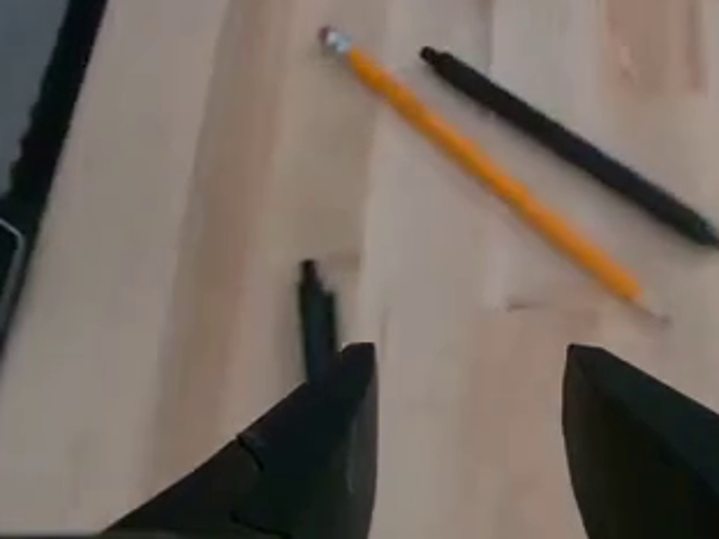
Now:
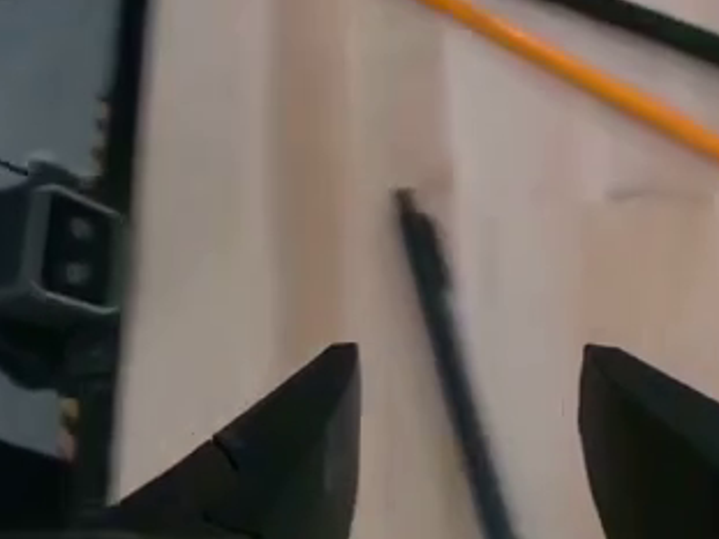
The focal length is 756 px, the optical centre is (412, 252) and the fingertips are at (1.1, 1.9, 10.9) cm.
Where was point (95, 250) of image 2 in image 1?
out of view
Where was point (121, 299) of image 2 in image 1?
[8, 320]
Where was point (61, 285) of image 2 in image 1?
out of view
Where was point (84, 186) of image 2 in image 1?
out of view
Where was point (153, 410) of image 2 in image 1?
[14, 441]
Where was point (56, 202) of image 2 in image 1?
out of view
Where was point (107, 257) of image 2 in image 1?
[1, 275]
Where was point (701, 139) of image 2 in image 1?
[598, 265]
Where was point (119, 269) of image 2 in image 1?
[11, 289]
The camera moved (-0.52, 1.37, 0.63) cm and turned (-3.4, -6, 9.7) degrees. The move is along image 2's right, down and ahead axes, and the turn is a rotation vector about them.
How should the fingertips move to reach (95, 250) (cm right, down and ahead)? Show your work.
Same point in image 1: out of view, so can't triangulate
Depth by eye ≈ 29.1 cm
Right of the camera = (x - centre x) · depth / focal length = (95 - 412) · 29.1 / 756 = -12.2 cm
Down from the camera = (y - centre y) · depth / focal length = (250 - 252) · 29.1 / 756 = -0.1 cm
From the fingertips = (right, down, depth) - fingertips = (-12.2, -0.1, 29.1) - (1.1, 1.9, 10.9) = (-13.3, -2.0, 18.2) cm
Between the fingers? no
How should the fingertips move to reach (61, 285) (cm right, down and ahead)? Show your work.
Same point in image 1: out of view, so can't triangulate
Depth by eye ≈ 27.3 cm
Right of the camera = (x - centre x) · depth / focal length = (61 - 412) · 27.3 / 756 = -12.7 cm
Down from the camera = (y - centre y) · depth / focal length = (285 - 252) · 27.3 / 756 = 1.2 cm
From the fingertips = (right, down, depth) - fingertips = (-12.7, 1.2, 27.3) - (1.1, 1.9, 10.9) = (-13.8, -0.7, 16.4) cm
Between the fingers? no
